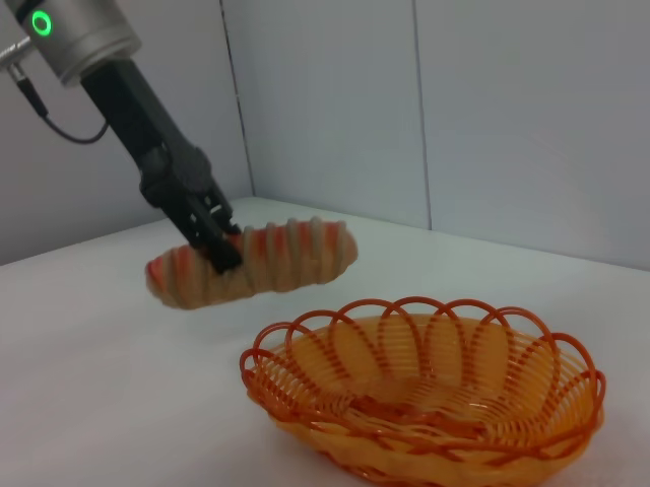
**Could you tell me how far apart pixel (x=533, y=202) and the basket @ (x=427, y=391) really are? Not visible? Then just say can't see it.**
approximately 27.7 cm

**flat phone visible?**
no

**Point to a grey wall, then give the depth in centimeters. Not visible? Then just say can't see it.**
(x=457, y=112), 61.5 cm

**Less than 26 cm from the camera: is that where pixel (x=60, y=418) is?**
no

